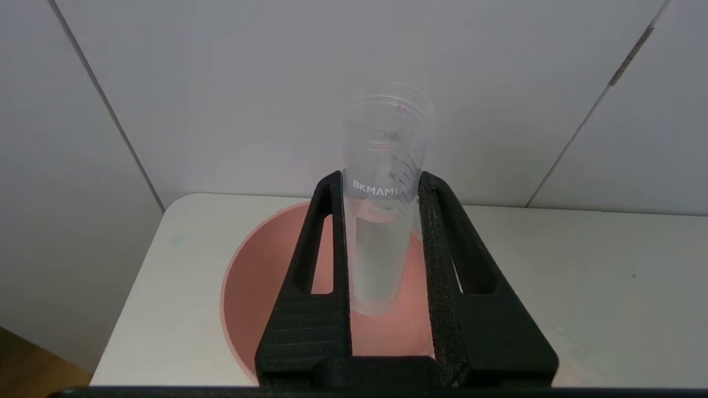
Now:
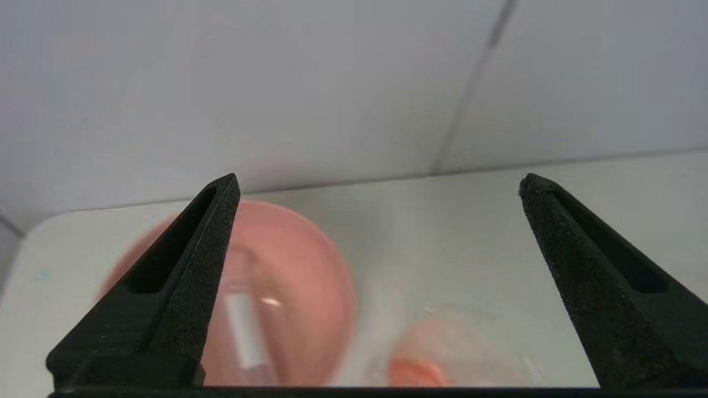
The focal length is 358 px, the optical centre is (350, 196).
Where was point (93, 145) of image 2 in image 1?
[235, 140]
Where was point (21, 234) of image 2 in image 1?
[162, 207]
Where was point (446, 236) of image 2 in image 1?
[535, 269]
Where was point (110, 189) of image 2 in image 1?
[236, 179]
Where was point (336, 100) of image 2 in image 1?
[446, 124]
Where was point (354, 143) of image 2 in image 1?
[454, 166]
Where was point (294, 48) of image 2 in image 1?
[420, 73]
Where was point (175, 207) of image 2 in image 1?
[283, 202]
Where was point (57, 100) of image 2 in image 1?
[221, 100]
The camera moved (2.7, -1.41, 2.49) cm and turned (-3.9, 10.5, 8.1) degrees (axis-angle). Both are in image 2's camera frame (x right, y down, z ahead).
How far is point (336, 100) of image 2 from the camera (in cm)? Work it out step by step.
Match in image 1: (446, 124)
Lens distortion: small
Corrected for the turn = (446, 124) rotated by (3.9, -10.5, -8.1) degrees = (367, 93)
Parallax in x = 367 − 336 = 31 px
Pixels from centre = 367 − 350 = 17 px
Depth = (focal length × move right − pixels from centre × move ahead) ÷ parallax = (358 × 2.7 − 17 × 2.49) ÷ 31 = (966.6 − 42.33) ÷ 31 = 924.27 ÷ 31 = 29.8 cm
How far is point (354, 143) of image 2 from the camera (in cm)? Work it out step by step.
Match in image 1: (454, 166)
Lens distortion: small
Corrected for the turn = (454, 166) rotated by (3.9, -10.5, -8.1) degrees = (380, 133)
Parallax in x = 380 − 354 = 26 px
Pixels from centre = 380 − 350 = 30 px
Depth = (focal length × move right − pixels from centre × move ahead) ÷ parallax = (358 × 2.7 − 30 × 2.49) ÷ 26 = (966.6 − 74.7) ÷ 26 = 891.9 ÷ 26 = 34.3 cm
